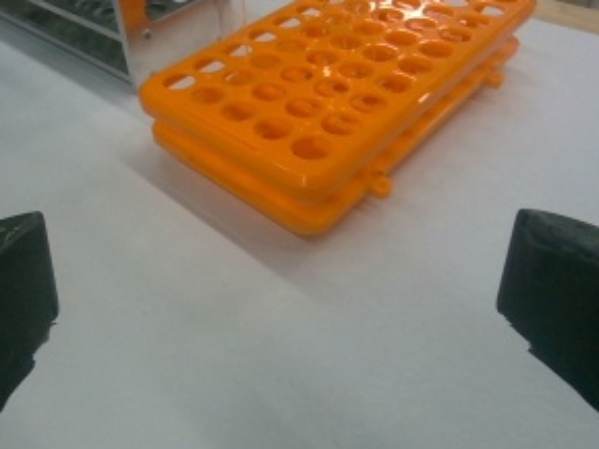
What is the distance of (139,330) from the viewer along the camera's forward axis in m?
0.190

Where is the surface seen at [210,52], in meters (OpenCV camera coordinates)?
(-0.052, -0.100, 0.257)

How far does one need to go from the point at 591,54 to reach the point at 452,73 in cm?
18.0

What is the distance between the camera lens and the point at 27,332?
0.069m

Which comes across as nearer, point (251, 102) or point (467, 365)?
point (467, 365)

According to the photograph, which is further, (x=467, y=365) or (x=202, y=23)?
(x=202, y=23)

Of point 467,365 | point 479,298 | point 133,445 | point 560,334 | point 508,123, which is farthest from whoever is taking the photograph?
point 508,123

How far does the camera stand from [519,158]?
28.0 cm

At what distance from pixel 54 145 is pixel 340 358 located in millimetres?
221

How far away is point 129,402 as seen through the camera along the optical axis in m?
0.168

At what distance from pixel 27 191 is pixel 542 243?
259mm

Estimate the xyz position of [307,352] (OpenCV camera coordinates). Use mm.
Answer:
(3, 53, 188)

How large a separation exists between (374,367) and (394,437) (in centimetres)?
2.8

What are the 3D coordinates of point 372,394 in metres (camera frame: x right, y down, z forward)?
(0.027, 0.066, 0.178)

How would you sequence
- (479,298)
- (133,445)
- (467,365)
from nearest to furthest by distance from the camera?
(133,445) < (467,365) < (479,298)

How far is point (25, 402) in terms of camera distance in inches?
6.49

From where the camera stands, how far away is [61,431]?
159 mm

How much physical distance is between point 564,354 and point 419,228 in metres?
0.162

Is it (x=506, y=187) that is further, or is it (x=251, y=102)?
(x=506, y=187)

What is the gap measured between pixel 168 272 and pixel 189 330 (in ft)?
0.112

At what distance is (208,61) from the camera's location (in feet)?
0.840

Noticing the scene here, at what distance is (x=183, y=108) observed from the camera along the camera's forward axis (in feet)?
0.720

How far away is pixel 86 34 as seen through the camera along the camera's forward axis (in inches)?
12.69
